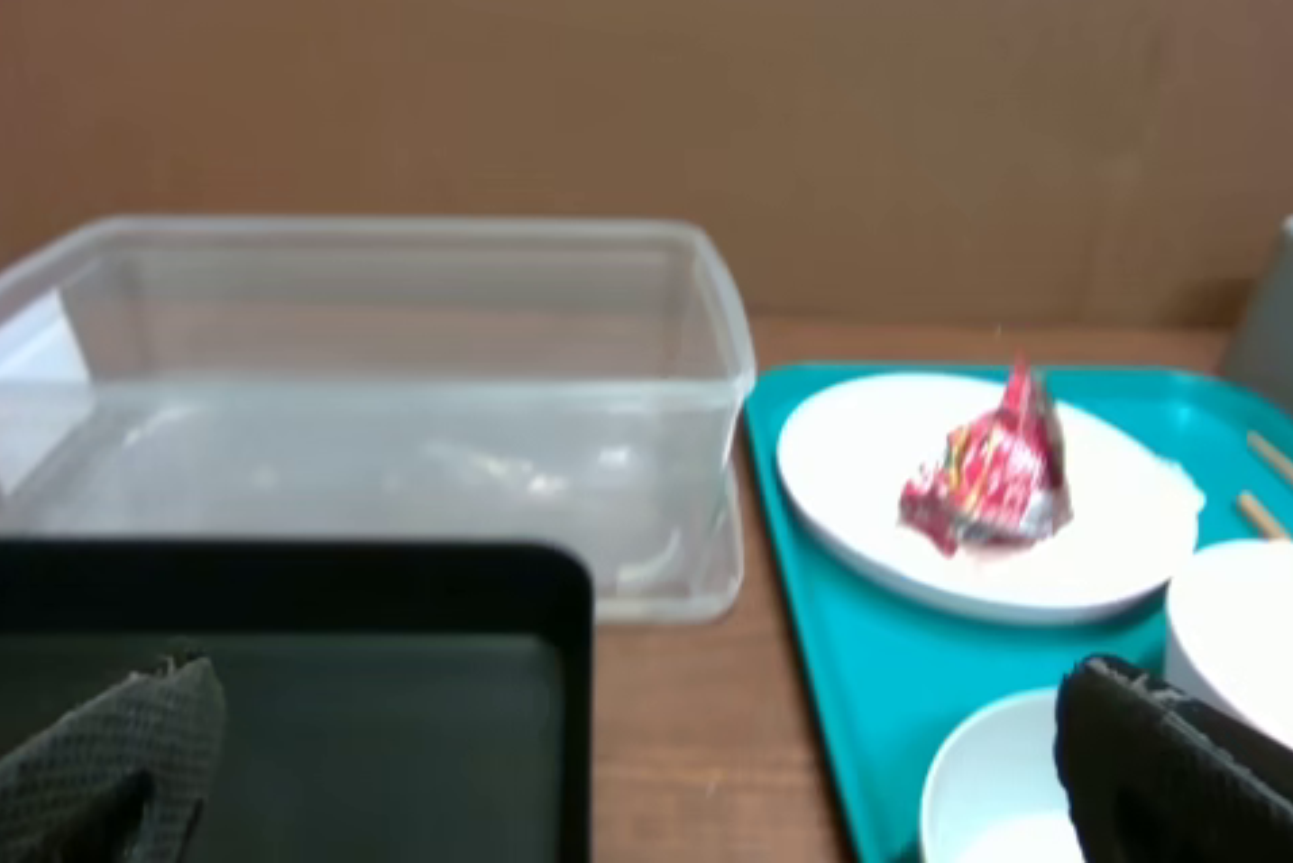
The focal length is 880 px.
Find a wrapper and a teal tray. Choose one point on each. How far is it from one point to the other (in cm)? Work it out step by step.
Wrapper: pixel (980, 499), depth ≈ 36.1 cm
Teal tray: pixel (907, 664), depth ≈ 33.2 cm
Gap in the image plane ≈ 7.0 cm
Depth gap = 36.1 - 33.2 = 2.9 cm
Distance = √(gap in the image plane² + depth gap²) = √(7.0² + 2.9²) = 7.6 cm
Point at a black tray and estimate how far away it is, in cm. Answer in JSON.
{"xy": [404, 650], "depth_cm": 32.9}
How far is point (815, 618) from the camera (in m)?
0.35
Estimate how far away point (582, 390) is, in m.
0.31
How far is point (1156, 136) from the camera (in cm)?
57.4
